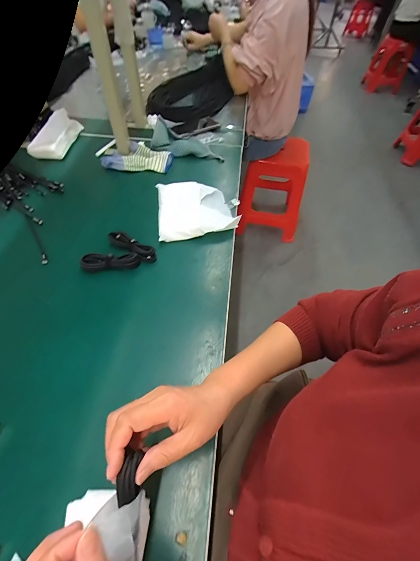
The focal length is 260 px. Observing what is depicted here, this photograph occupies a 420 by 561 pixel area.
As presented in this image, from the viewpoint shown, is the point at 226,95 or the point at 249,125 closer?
the point at 226,95

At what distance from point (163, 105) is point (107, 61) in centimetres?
32.9

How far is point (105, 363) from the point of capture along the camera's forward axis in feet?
1.592

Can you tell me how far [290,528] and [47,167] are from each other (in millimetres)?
866

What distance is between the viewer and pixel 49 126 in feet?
2.259

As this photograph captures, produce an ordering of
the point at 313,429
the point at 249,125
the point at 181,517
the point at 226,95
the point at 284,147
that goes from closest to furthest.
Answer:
1. the point at 313,429
2. the point at 181,517
3. the point at 226,95
4. the point at 249,125
5. the point at 284,147

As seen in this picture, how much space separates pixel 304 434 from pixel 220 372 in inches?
4.76

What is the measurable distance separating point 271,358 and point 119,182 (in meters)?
0.561

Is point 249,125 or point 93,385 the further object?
point 249,125

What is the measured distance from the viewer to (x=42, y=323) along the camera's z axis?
46.0 centimetres

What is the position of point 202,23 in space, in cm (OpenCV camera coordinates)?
(-4.5, -144.6, 144.6)

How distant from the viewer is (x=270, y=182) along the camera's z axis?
1.704 meters

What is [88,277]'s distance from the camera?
20.07 inches

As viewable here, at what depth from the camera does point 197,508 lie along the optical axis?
29.6 cm

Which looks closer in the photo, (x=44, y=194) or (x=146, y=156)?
(x=44, y=194)

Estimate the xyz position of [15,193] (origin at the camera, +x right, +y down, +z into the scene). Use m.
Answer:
(-0.467, -0.208, 0.616)

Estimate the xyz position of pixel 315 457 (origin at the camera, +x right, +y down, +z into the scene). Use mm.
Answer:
(83, 140, 202)

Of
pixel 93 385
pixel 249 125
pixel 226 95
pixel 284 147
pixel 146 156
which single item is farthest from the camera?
pixel 284 147

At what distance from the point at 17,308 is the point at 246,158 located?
118.4 centimetres

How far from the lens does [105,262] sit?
487mm

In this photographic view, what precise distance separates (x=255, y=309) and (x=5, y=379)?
1.156 metres

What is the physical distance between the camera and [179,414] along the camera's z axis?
24.2 centimetres

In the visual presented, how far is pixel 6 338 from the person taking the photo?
427 mm
